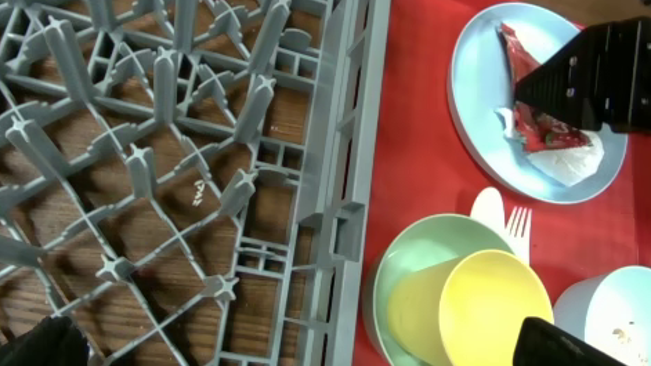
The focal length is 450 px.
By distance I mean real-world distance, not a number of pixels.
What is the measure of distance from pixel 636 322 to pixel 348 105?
30.6 cm

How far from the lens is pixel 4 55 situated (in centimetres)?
26.5

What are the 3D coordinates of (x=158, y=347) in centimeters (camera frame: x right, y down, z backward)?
(-10.1, 9.9, -26.3)

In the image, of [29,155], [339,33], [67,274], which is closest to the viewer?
[29,155]

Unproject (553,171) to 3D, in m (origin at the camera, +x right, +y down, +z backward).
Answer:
(0.197, -0.010, -0.398)

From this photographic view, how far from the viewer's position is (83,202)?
27.3 cm

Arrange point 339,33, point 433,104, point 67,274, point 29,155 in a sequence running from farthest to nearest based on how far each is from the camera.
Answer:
point 433,104, point 339,33, point 67,274, point 29,155

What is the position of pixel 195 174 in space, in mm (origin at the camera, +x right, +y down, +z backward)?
(-88, -6, -300)

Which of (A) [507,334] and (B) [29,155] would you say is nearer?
(B) [29,155]

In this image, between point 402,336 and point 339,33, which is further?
point 339,33

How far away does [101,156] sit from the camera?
275 millimetres

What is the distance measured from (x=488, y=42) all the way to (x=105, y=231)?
0.35 m

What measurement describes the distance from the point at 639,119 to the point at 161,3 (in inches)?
12.18

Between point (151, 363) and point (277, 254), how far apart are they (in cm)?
9.9

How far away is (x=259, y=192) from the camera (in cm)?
31.0

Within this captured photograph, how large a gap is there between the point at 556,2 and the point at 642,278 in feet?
0.92

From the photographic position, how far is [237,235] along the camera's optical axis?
0.29 meters

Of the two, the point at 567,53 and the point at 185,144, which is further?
the point at 567,53

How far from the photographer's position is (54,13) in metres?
0.28

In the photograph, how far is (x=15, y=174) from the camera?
0.26 meters

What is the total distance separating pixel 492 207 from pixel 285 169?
0.564 feet

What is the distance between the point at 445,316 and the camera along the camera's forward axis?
24.3 cm

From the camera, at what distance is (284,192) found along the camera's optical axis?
1.036 feet
